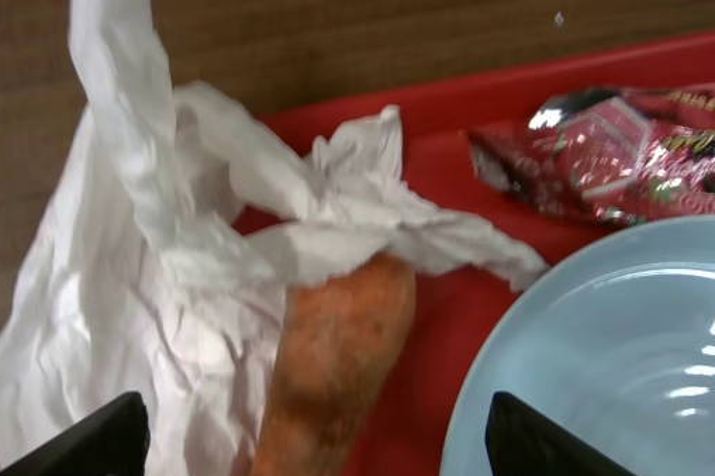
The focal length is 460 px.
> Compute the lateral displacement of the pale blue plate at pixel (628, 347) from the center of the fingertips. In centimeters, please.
10.6 centimeters to the right, roughly.
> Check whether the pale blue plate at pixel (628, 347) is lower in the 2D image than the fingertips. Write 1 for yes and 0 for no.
0.
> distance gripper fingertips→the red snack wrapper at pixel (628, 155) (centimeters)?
14.3 centimeters.
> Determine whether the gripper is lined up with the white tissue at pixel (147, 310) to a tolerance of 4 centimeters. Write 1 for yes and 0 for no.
0
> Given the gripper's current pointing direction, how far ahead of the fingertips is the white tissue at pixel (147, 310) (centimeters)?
4.9 centimeters more.
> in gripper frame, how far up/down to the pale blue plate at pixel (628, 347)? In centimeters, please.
The gripper's vertical error to the pale blue plate at pixel (628, 347), expressed in its own frame, is 2.5 centimeters down.
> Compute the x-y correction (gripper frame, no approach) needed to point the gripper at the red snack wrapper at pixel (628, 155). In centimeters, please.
It's 10.8 centimeters to the right and 3.3 centimeters up in the gripper's frame.
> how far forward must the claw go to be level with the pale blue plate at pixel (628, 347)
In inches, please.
About 2.2 inches along the axis.
